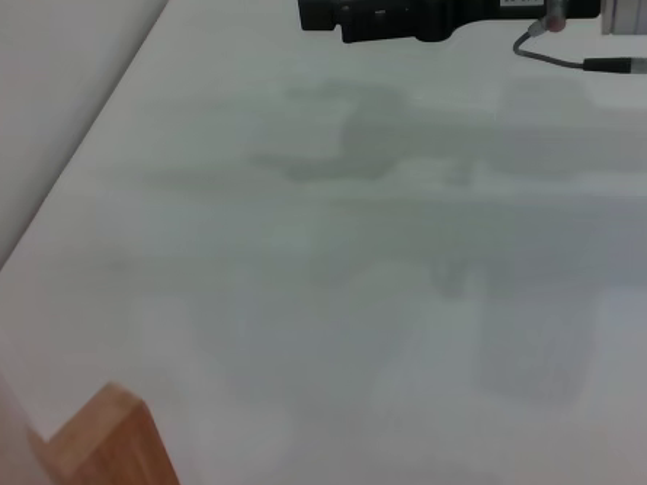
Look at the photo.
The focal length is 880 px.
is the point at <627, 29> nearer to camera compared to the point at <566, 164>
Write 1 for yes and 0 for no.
1
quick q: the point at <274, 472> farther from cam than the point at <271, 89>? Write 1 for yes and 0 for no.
0
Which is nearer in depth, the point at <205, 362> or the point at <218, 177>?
point at <205, 362>
